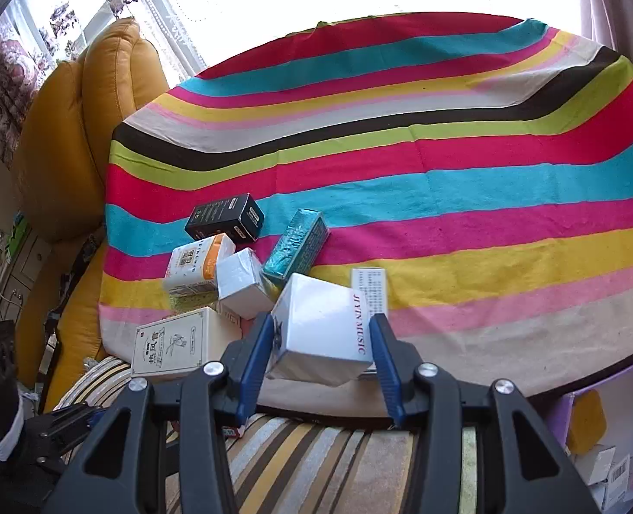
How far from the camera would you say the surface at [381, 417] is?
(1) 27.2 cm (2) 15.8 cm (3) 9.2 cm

(2) 15.8 cm

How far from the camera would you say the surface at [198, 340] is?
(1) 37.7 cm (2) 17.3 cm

(2) 17.3 cm

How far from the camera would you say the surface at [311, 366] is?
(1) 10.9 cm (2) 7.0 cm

(1) 10.9 cm

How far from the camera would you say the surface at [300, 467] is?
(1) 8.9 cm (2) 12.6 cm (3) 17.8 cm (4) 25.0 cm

(2) 12.6 cm

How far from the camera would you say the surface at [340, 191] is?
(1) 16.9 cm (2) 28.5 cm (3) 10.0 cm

(2) 28.5 cm

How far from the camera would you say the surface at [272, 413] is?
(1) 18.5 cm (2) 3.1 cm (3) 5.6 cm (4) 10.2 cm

(1) 18.5 cm

